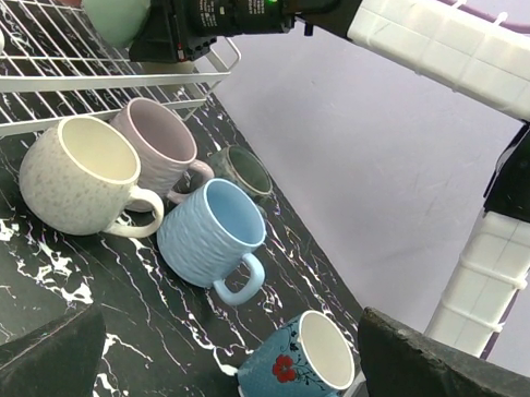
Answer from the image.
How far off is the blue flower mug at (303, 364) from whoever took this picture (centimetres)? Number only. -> 38.6
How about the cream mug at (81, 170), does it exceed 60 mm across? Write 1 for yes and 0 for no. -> 1
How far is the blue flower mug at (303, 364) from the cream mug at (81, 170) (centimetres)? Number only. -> 25.3
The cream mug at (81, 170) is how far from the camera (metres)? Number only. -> 0.342
